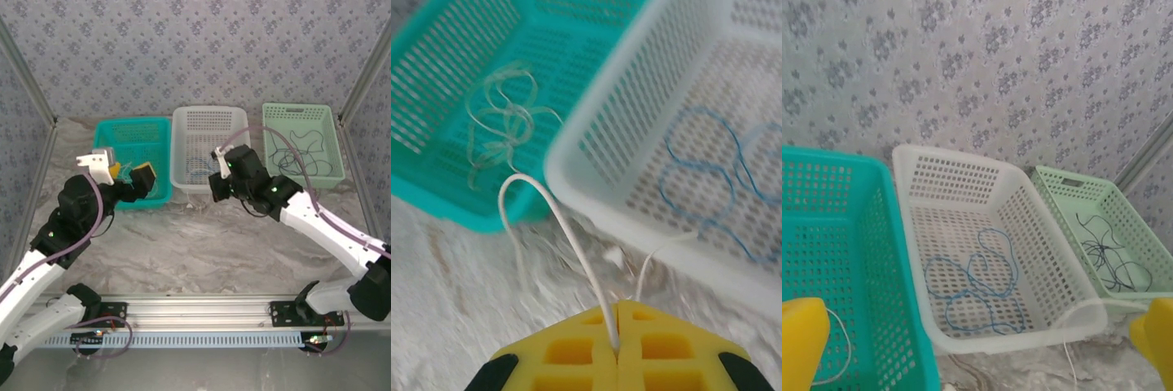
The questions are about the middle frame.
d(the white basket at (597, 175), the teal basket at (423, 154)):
26 centimetres
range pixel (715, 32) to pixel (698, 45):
4 centimetres
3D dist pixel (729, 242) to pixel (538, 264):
19 centimetres
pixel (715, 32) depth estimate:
39 centimetres
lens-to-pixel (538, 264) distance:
34 centimetres
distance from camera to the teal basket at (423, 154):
43 centimetres
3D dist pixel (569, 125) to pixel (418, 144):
25 centimetres
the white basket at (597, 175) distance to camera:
30 centimetres
